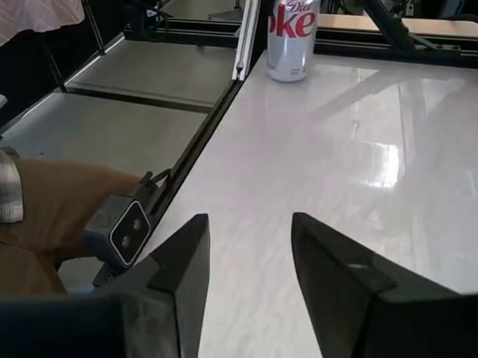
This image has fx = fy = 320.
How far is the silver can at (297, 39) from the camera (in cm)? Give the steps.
Actual size ≈ 6.2 cm
Endpoints: (268, 38), (314, 41)
Size in the image = sqrt((314 - 268)^2 + (41 - 38)^2) = 46 px
Distance = focal length * actual size / size in the image = 320 * 6.2 / 46 = 43.1 cm
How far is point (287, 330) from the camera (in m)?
0.237
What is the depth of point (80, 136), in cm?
172.4
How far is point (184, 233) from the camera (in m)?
0.088
